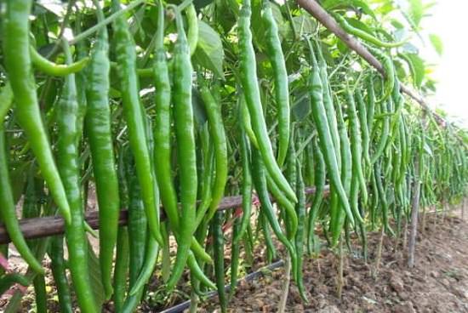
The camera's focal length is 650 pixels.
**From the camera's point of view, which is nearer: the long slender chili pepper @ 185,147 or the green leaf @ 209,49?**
The long slender chili pepper.

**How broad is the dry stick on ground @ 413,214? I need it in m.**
0.020 m.

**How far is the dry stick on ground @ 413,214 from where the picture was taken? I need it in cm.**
225.7 cm.

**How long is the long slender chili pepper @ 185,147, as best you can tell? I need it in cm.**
25.5 cm.

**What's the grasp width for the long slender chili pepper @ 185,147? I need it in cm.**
1.7 cm.

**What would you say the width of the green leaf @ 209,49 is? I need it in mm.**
34 mm.

